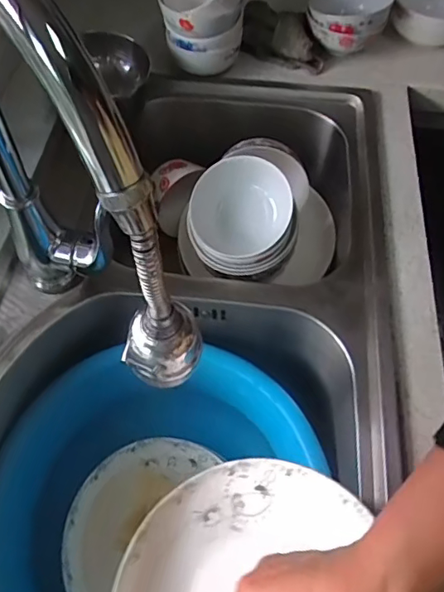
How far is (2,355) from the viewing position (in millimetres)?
525

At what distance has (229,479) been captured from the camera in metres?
0.457

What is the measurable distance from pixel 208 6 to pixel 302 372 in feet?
1.447

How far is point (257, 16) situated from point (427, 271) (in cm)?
43.3

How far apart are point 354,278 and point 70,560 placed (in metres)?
0.415

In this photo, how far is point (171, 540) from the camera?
434 millimetres

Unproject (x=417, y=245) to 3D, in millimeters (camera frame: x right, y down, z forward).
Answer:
(217, -58, 575)

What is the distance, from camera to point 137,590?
401mm

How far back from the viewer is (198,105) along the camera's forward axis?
697 millimetres

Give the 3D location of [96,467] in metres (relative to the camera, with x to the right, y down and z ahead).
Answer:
(-0.143, 0.191, 0.602)

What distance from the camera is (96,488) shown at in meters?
0.594

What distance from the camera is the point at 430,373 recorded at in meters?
0.512

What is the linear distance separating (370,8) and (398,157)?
0.242m

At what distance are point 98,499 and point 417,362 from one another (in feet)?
1.214

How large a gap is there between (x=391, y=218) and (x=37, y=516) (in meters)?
0.497

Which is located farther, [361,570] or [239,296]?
[239,296]

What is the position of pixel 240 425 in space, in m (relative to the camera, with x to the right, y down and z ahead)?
(0.021, 0.152, 0.637)

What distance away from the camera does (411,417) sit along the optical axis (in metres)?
0.486

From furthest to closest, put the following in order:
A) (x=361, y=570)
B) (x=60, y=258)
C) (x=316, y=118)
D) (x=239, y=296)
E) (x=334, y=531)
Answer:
(x=316, y=118)
(x=239, y=296)
(x=60, y=258)
(x=334, y=531)
(x=361, y=570)

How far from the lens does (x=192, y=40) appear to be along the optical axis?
0.620 metres

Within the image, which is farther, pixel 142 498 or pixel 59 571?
pixel 142 498

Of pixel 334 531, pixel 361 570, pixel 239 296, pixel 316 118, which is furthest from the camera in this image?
pixel 316 118
